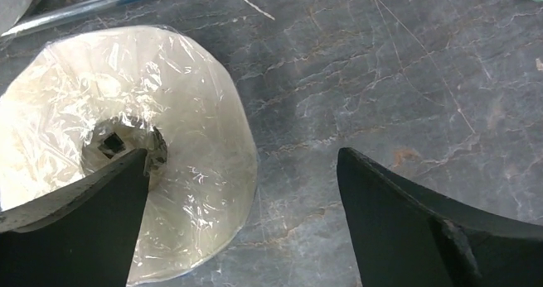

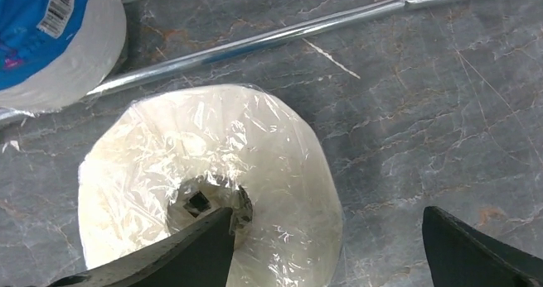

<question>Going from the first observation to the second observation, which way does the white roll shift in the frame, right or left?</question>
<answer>right</answer>
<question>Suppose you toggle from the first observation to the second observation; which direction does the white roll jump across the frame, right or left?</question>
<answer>right</answer>
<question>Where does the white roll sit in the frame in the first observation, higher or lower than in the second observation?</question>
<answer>higher</answer>
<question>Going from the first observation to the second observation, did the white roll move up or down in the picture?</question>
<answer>down</answer>
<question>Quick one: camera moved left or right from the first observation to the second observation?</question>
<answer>left</answer>
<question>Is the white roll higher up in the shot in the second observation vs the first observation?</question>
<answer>no</answer>
